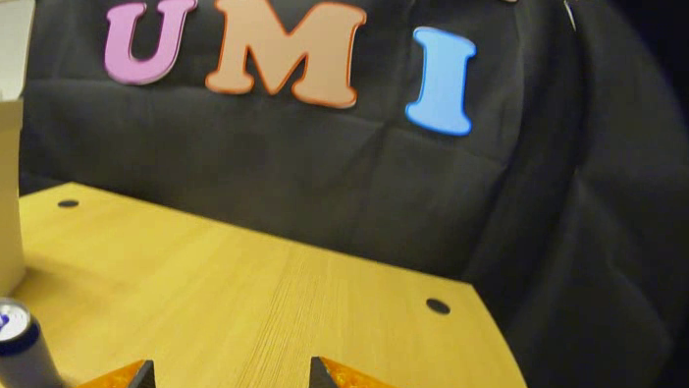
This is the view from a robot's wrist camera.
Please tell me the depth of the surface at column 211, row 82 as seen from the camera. 67.6 cm.
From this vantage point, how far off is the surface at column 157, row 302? 34.1 cm.
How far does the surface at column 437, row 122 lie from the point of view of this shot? 71.3 cm.
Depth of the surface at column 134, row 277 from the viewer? 37.2 cm.
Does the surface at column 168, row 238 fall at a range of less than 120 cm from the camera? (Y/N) Y.
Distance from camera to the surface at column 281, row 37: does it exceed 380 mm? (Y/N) Y.
